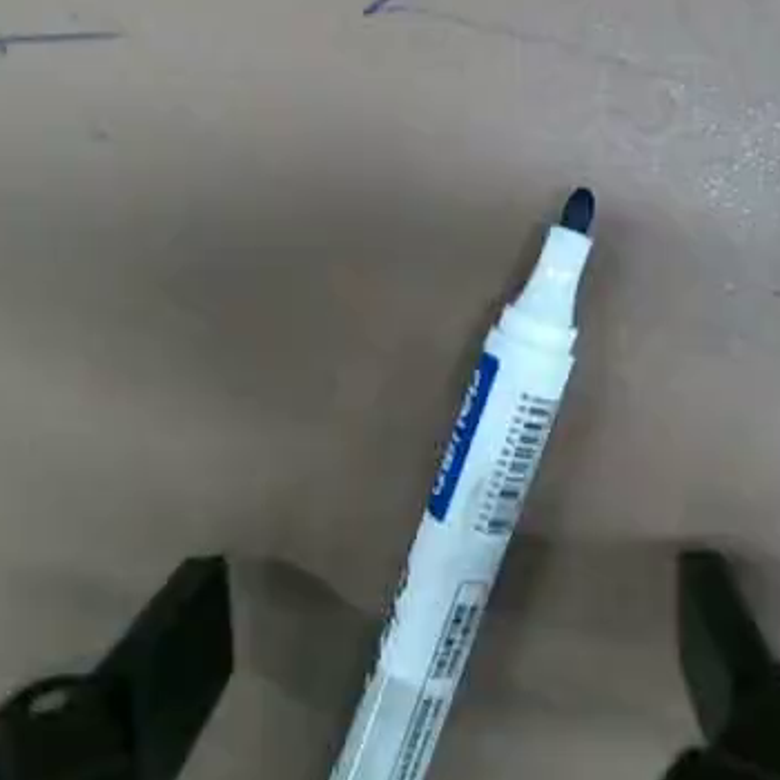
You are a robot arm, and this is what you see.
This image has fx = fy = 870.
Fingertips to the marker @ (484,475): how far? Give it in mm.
26 mm
